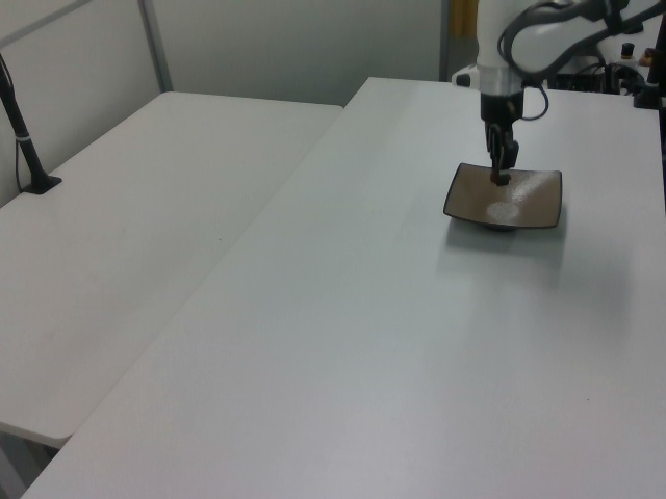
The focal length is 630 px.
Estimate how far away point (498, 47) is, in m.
1.054
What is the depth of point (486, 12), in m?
1.038
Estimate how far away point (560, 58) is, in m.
0.937
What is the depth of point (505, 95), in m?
1.105
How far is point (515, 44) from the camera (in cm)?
95.2
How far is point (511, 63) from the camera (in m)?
0.979
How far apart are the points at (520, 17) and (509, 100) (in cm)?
14.1
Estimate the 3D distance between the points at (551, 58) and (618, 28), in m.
0.096
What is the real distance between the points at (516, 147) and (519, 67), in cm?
18.7
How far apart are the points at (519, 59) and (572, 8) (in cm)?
9.8
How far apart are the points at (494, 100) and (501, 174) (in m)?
0.146
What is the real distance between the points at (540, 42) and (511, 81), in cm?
15.1
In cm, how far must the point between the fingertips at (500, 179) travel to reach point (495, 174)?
1.6
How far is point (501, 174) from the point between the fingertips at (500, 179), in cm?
3.9
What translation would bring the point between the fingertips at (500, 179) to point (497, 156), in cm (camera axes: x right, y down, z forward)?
-1.8, -3.6, -5.4
